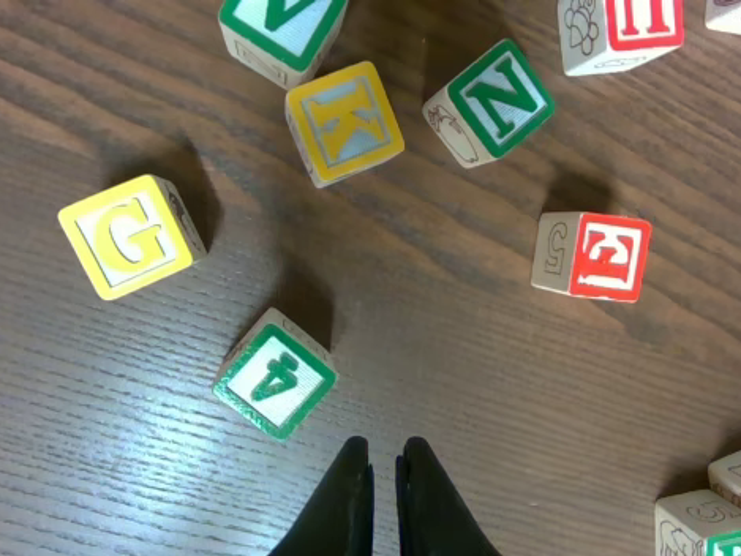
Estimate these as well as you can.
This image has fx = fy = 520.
### If a crop mistakenly cut the yellow-framed cube @ (x=130, y=228) out of the photo, which half was kept, right or left?
right

### If this shot were displayed mirrored, like a selfie preview, is the yellow-framed cube @ (x=130, y=228) on the left or right of the red-faced block @ (x=590, y=244)?
right

